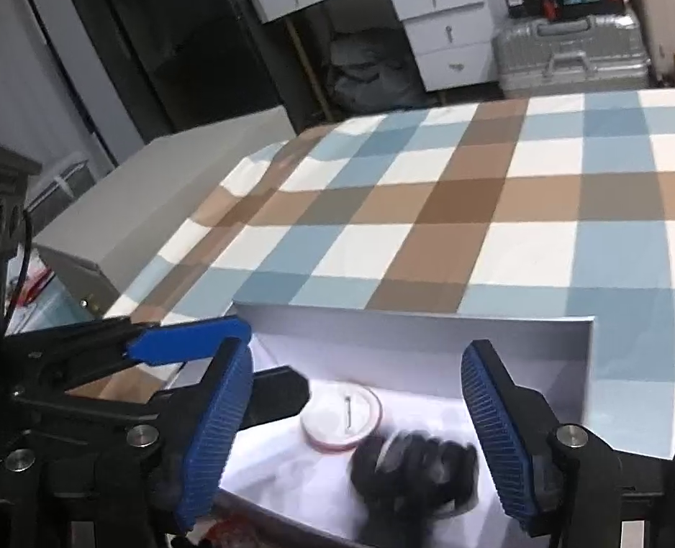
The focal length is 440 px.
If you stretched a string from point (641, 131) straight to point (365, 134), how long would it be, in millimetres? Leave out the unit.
323
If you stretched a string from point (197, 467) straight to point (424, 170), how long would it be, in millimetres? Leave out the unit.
370
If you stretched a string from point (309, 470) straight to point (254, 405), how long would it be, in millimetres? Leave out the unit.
89
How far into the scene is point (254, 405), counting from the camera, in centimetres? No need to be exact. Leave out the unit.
14
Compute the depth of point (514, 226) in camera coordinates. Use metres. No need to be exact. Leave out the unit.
0.29
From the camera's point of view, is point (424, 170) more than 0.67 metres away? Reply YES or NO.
NO
